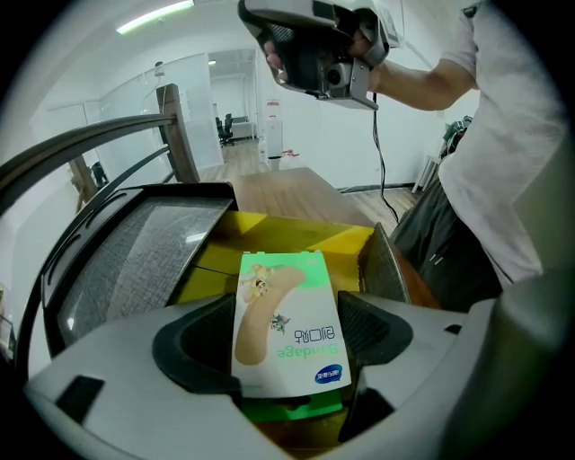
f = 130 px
the spot at pixel (386, 159) depth from viewpoint: 1.56 m
greater camera distance (the spot at pixel (271, 307), the spot at pixel (362, 192)): the spot at pixel (362, 192)
the spot at pixel (385, 119)-the spot at pixel (220, 128) closer to camera: the spot at pixel (385, 119)
range to the spot at pixel (199, 138): 2.35 m
range to the spot at pixel (264, 270): 0.10 m
the spot at pixel (271, 307) / the spot at pixel (220, 128) distance: 5.87 m
